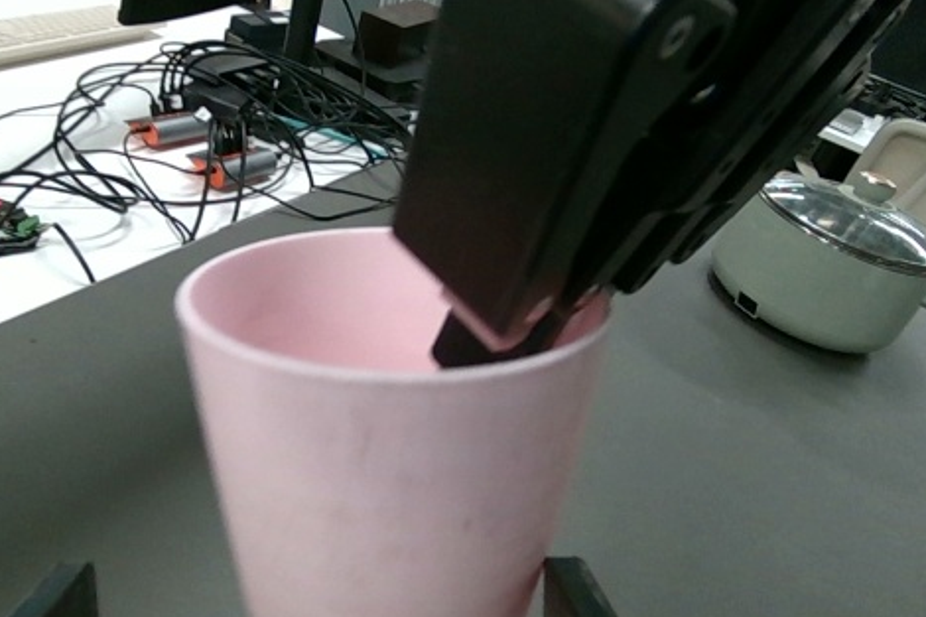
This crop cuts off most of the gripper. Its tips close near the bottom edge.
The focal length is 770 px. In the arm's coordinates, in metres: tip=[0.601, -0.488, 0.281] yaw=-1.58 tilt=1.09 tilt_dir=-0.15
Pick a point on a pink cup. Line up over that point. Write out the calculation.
Pink cup: at (389, 483)
Spot straight below the gripper: (323, 608)
Offset right in the picture ≈ 0.003 m
Offset up in the picture ≈ -0.006 m, after correcting for the viewing angle (in raw pixels, the point is above the landing spot)
Picture right, in the arm's axes = (cos(yaw), sin(yaw)) = (cos(-1.58), sin(-1.58)) = (-0.009, -1.000)
Picture up, in the arm's axes = (-sin(yaw), cos(yaw)) = (1.000, -0.009)
Move = offset right × picture right + offset up × picture up = 0.003 × (-0.009, -1.000) + (-0.006) × (1.000, -0.009) = (-0.006, -0.003) m
New position = tip + move = (0.601, -0.488) + (-0.006, -0.003) = (0.595, -0.491) m
Distance to move = √((-0.006)² + (-0.003)²) = 0.007 m
Lined up already (within 0.02 m)? 0.007 < 0.02, so yes
